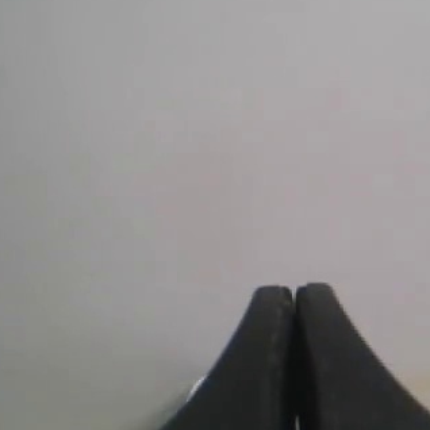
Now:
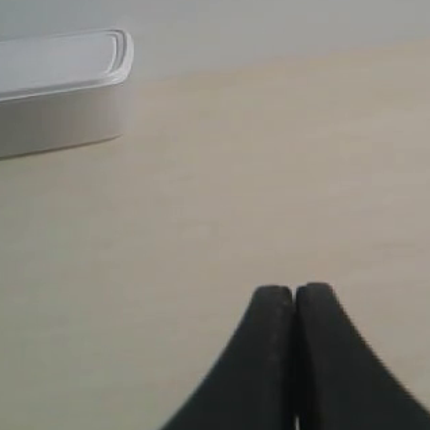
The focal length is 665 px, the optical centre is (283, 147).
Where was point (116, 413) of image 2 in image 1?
out of view
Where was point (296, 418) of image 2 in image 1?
on the gripper
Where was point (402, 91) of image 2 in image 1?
out of view
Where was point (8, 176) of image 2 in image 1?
out of view
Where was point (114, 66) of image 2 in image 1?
hidden
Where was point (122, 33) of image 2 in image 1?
hidden
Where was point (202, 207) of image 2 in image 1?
out of view
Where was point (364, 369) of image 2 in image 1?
on the gripper
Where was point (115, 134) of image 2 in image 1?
out of view
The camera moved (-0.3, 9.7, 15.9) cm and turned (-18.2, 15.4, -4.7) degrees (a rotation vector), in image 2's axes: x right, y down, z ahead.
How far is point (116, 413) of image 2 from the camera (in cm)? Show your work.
In image 1: out of view, so can't triangulate
Depth by eye: about 33.7 cm
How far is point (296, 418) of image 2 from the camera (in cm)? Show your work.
In image 1: it moves with the camera, so can't triangulate
Depth by eye: about 10.7 cm
